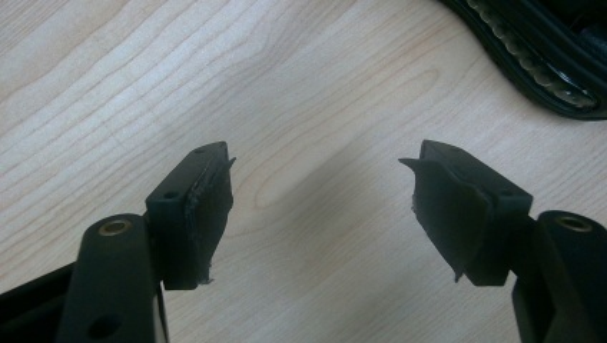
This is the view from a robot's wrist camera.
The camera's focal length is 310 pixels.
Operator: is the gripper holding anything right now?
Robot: nothing, the jaws are open and empty
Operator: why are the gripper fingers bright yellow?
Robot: They aren't yellow, the gripper fingers are black.
Operator: Work out how far the wooden table @ (215, 86) is from the camera's viewpoint.
Robot: about 14.5 centimeters
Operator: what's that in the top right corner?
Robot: a black item with a ridged, see-through-looking strip, partly out of frame
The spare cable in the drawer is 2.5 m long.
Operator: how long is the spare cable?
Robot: The spare cable is 2.5 m long, going by the note.
